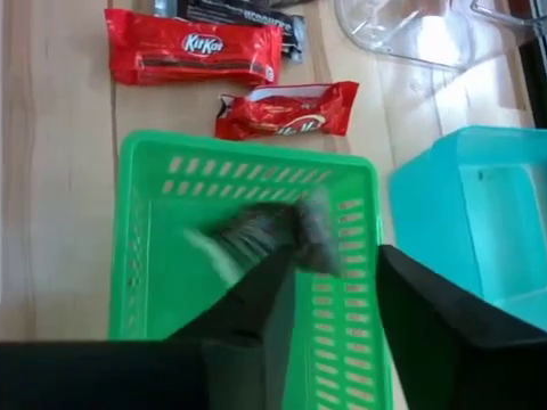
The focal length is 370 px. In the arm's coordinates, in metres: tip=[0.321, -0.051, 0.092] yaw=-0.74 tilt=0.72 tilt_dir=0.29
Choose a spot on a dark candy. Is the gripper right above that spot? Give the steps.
Dark candy: at (271, 232)
Going straight down, the gripper lands at: (251, 278)
Gap right in the picture ≈ 0.006 m
Gap up in the picture ≈ 0.023 m
Picture right, in the arm's axes = (cos(yaw), sin(yaw)) = (cos(-0.74), sin(-0.74)) = (0.738, -0.674)
Picture up, in the arm's axes = (-sin(yaw), cos(yaw)) = (0.674, 0.738)
Move = gap right · picture right + gap up · picture up = 0.006 · (0.738, -0.674) + 0.023 · (0.674, 0.738) = (0.020, 0.013) m
Target = tip + move = (0.321, -0.051) + (0.020, 0.013) = (0.341, -0.038) m
Length of the move = √(0.020² + 0.013²) = 0.024 m
Lined up (within 0.02 m)? 0.024 ≥ 0.02, so no
